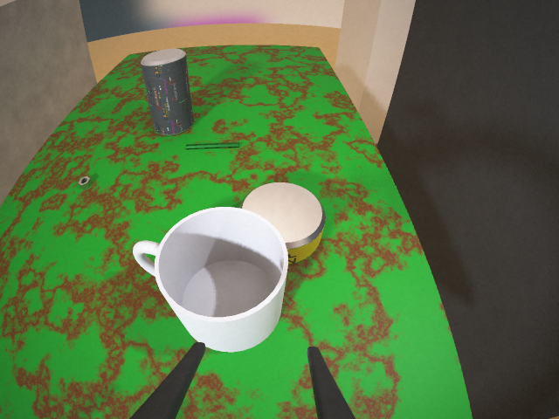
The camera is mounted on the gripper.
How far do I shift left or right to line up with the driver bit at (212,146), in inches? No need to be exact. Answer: left by 3in
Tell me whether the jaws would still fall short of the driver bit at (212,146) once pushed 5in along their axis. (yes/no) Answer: yes
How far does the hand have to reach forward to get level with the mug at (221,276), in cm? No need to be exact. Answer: 13cm
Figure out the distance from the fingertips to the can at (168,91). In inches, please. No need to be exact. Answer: 14in
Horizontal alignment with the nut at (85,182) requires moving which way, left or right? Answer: left
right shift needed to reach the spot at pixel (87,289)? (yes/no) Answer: no
